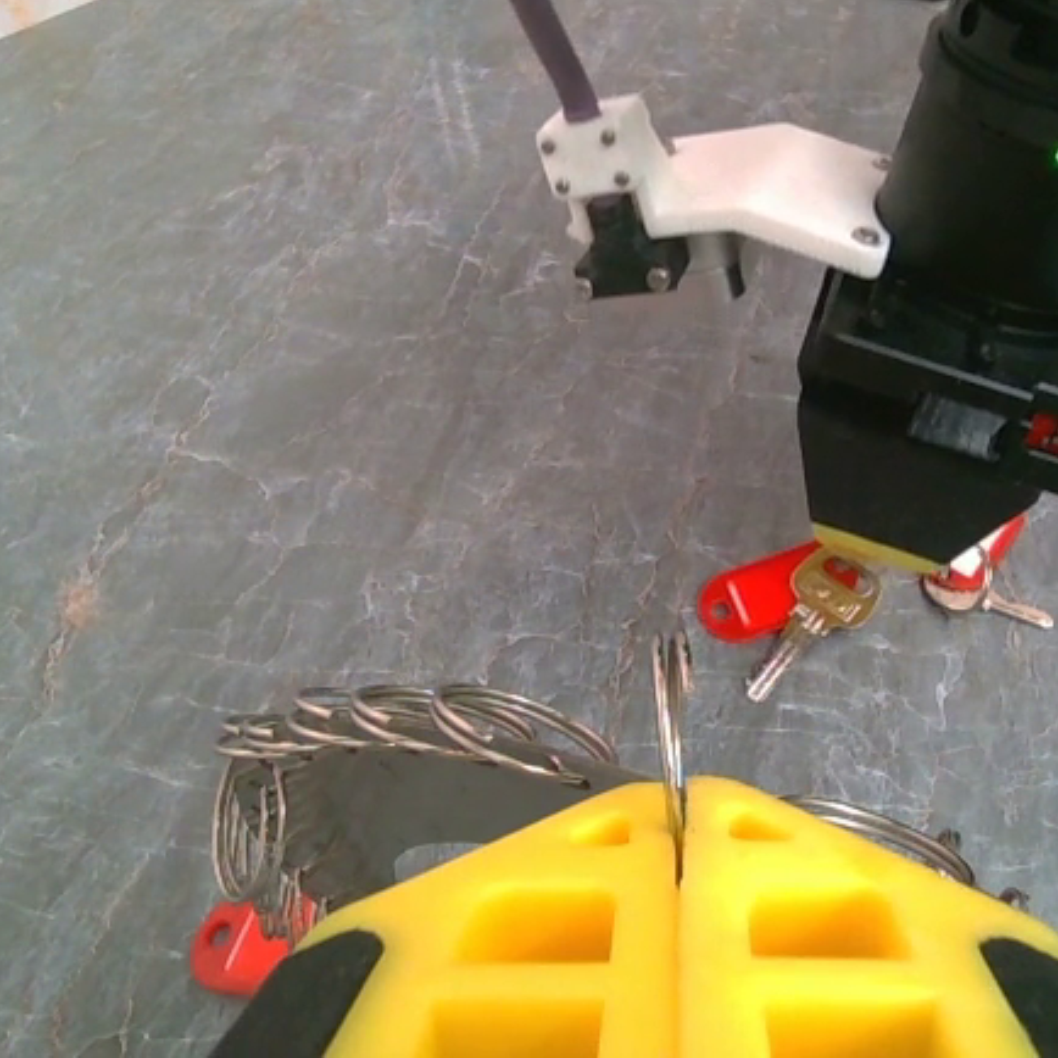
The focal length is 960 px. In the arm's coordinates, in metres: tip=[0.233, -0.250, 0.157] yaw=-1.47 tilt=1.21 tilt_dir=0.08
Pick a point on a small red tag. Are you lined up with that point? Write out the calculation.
Small red tag: pixel (242, 944)
Spot straight below the gripper: below the picture
Error right in the picture ≈ -0.092 m
Error up in the picture ≈ 0.031 m
Picture right, in the arm's axes = (cos(yaw), sin(yaw)) = (cos(-1.47), sin(-1.47)) = (0.101, -0.995)
Picture up, in the arm's axes = (-sin(yaw), cos(yaw)) = (0.995, 0.101)
Move = error right · picture right + error up · picture up = -0.092 · (0.101, -0.995) + 0.031 · (0.995, 0.101) = (0.022, 0.095) m
Target = tip + move = (0.233, -0.250) + (0.022, 0.095) = (0.255, -0.155) m
Length of the move = √(0.022² + 0.095²) = 0.098 m
Lined up (within 0.02 m)? 0.098 ≥ 0.02, so no
